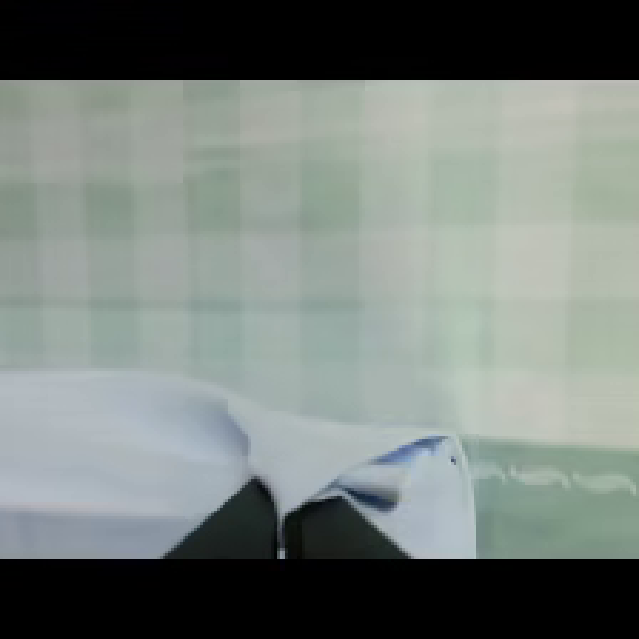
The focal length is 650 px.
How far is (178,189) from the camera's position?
45.5 cm

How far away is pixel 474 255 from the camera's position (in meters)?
0.399

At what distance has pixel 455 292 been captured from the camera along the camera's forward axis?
406 millimetres

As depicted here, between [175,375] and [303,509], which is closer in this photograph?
[303,509]

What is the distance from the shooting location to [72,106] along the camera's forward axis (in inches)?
18.46

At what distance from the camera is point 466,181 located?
39.6 centimetres

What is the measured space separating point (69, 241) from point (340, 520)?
1.301ft

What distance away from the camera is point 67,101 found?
18.48 inches

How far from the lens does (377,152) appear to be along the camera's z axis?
0.410 m

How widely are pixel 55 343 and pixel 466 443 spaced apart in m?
0.311

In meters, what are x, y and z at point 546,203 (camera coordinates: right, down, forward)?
(0.157, -0.088, 0.383)

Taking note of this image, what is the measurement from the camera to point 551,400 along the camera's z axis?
39.4 centimetres

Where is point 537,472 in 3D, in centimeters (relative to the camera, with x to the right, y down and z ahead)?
(15.9, 7.2, 40.0)

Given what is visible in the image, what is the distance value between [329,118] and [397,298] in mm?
123

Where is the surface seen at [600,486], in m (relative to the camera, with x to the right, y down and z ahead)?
(0.191, 0.078, 0.389)

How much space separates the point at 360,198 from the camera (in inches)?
16.41

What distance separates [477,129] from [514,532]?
246 mm

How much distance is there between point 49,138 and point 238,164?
0.150 metres

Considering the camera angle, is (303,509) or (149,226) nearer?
(303,509)

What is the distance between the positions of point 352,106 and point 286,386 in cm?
18.6
